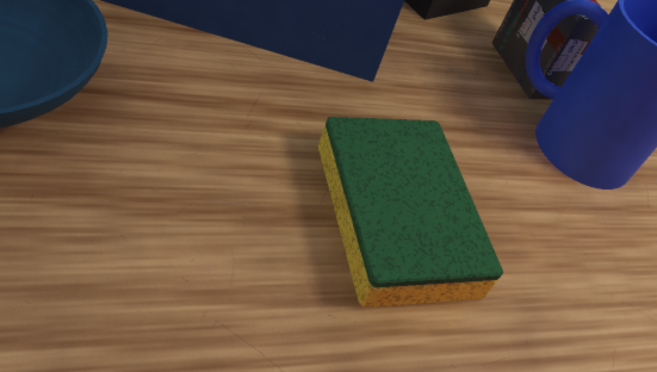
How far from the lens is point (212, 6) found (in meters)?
0.425

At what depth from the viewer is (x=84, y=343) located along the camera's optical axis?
0.285 meters

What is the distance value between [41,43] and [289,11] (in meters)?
0.147

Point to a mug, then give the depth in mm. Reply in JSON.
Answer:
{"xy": [624, 84], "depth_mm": 380}

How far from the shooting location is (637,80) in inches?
14.71

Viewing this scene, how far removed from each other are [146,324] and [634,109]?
30.0 cm

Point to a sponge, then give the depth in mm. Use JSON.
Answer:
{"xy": [404, 212], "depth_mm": 343}

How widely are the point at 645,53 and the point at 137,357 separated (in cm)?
31.2

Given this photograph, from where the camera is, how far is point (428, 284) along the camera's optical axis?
0.322 meters

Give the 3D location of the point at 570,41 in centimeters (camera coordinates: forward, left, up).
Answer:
(44.4, -16.9, 10.1)

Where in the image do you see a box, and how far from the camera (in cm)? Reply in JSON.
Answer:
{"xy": [561, 39], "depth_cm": 44.7}

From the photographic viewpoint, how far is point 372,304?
32.6 centimetres

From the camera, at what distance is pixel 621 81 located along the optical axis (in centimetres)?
38.0

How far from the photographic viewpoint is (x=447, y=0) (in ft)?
1.696

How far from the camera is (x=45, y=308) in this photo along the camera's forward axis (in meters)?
0.291

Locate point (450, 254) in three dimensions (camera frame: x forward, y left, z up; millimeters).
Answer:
(331, -62, -35)
